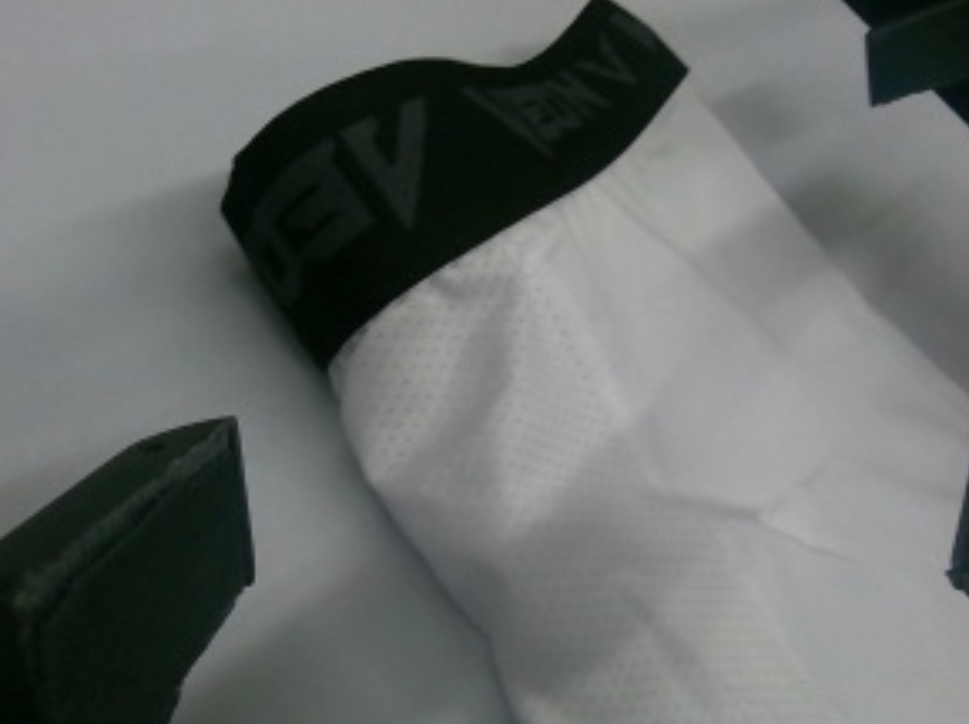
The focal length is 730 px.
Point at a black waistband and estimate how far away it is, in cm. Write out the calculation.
Pixel: (410, 159)
Edges: (394, 63), (508, 225)
Apparent size = sqrt((508 - 394)**2 + (225 - 63)**2) = 198 px
Physical size ~ 3.5 cm
Depth = focal length * physical size / apparent size = 730 * 3.5 / 198 = 12.9 cm
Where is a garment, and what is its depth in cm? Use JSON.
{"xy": [662, 437], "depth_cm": 15.9}
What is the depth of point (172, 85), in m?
0.17
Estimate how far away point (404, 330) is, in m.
0.12
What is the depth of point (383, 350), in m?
0.12
